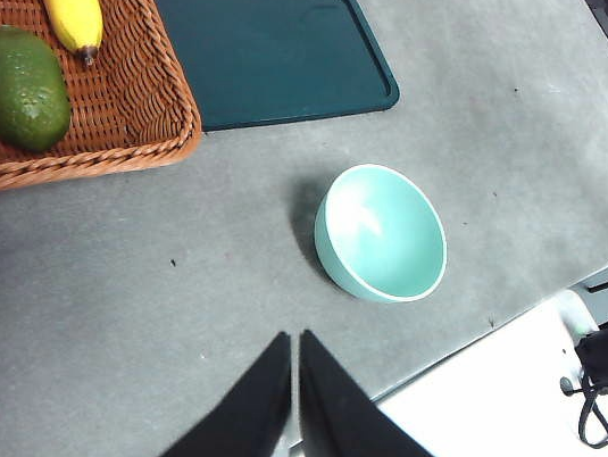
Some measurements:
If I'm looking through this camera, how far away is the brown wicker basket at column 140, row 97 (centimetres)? 38 centimetres
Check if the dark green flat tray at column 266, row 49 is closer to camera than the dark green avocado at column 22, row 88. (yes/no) no
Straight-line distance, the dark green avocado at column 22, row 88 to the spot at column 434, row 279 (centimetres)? 33 centimetres
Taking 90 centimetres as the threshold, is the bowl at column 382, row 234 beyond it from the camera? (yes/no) no
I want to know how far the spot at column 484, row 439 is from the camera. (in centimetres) 46 centimetres
